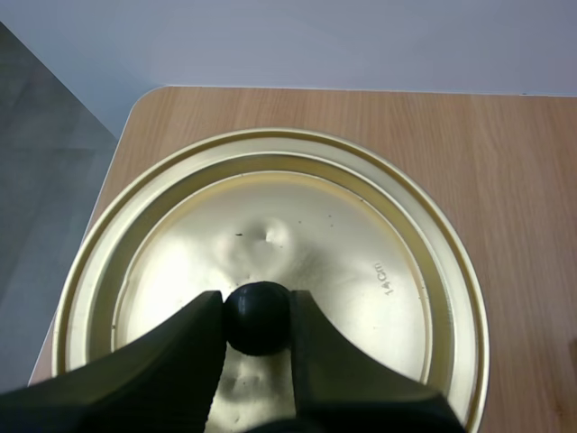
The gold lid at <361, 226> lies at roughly 15.3 cm from the camera.
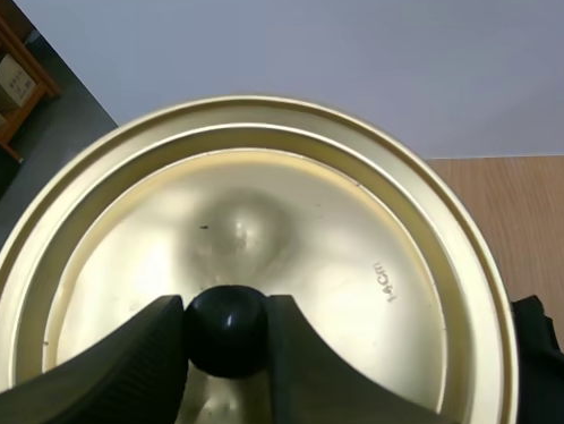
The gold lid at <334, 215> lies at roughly 15.4 cm from the camera.
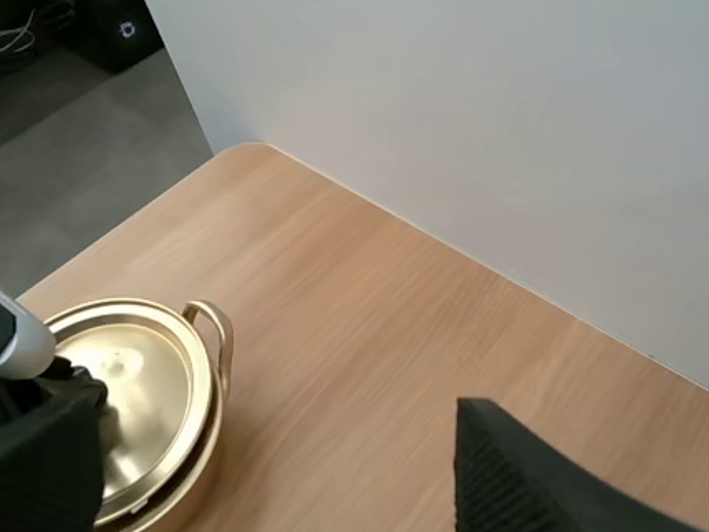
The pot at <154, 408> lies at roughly 43.5 cm from the camera.
